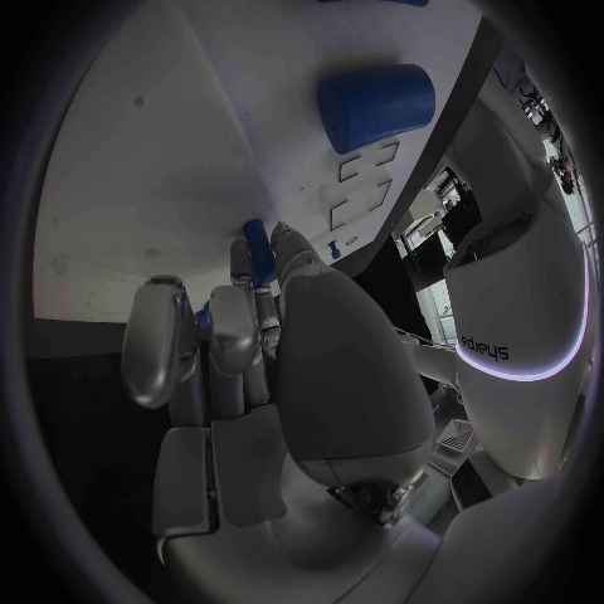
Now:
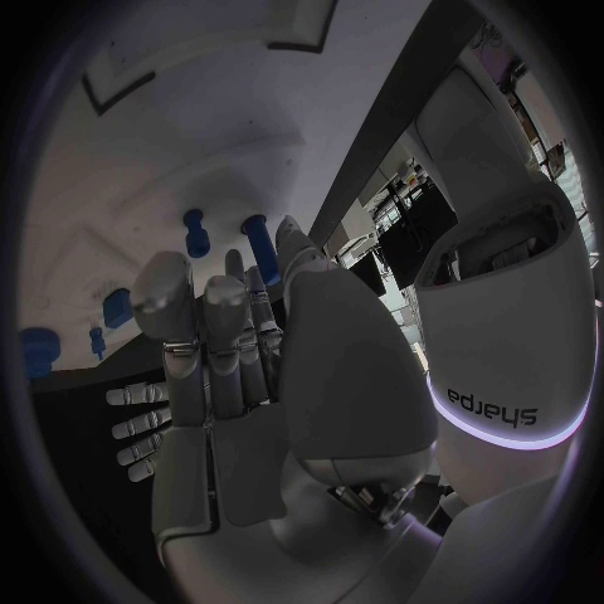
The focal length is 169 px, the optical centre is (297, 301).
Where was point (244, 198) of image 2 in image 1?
[352, 232]
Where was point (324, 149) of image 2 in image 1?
[385, 206]
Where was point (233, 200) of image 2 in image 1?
[348, 234]
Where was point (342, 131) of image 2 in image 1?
[393, 197]
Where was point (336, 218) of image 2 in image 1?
[395, 223]
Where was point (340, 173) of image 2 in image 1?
[394, 207]
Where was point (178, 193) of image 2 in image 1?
[331, 236]
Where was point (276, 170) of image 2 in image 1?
[365, 221]
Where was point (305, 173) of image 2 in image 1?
[377, 216]
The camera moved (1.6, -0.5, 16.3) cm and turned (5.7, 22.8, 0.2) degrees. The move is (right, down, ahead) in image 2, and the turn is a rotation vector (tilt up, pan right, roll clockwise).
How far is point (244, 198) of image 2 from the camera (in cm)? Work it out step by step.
In image 1: (352, 232)
Lens distortion: too large to triangulate
Depth by eye ≈ 9.8 cm
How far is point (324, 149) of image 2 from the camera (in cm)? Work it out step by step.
In image 1: (385, 206)
Lens distortion: too large to triangulate
Depth by eye ≈ 9.9 cm
